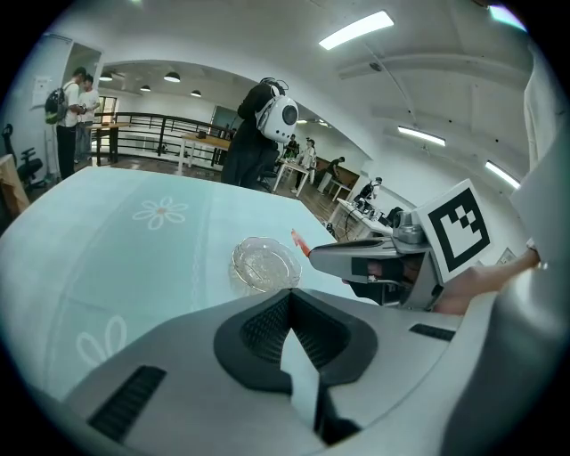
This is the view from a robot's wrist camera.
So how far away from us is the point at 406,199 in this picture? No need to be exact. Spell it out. three hundred thirteen centimetres
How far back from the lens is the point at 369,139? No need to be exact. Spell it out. three hundred forty-three centimetres
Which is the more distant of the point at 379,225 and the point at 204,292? the point at 379,225
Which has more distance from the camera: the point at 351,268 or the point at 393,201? the point at 393,201
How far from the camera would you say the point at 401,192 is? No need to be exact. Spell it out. three hundred twenty-six centimetres
